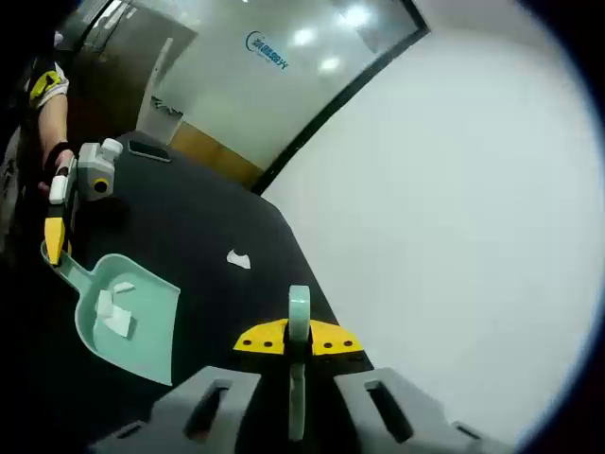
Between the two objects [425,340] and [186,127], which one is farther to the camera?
[186,127]

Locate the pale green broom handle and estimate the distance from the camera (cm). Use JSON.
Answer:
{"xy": [299, 317], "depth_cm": 8.7}

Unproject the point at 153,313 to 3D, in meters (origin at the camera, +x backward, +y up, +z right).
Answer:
(-0.184, -0.111, -0.188)

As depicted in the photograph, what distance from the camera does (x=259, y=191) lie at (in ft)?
3.397

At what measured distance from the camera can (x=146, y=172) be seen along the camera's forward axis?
366 millimetres

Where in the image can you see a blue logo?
[268,53]

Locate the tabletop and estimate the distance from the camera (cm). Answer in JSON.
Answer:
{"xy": [208, 218], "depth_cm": 44.2}

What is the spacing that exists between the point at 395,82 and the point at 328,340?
102.4 centimetres

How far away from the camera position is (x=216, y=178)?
2.107 feet

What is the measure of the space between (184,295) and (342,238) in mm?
468

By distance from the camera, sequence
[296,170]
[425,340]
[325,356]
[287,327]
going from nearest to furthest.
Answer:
[325,356] < [287,327] < [425,340] < [296,170]

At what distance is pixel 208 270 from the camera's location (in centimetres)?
32.2

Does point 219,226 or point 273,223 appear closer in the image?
point 219,226

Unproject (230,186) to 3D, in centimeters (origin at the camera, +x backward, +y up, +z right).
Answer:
(-68.0, 14.5, -25.7)

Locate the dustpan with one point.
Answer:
(142, 331)

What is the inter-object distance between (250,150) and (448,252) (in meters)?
0.942

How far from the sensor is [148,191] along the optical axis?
1.092 feet

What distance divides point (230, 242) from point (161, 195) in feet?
0.648

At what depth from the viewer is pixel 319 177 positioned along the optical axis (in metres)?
0.776

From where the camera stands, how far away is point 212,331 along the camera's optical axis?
0.235 m

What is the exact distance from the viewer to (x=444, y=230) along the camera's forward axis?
394 mm
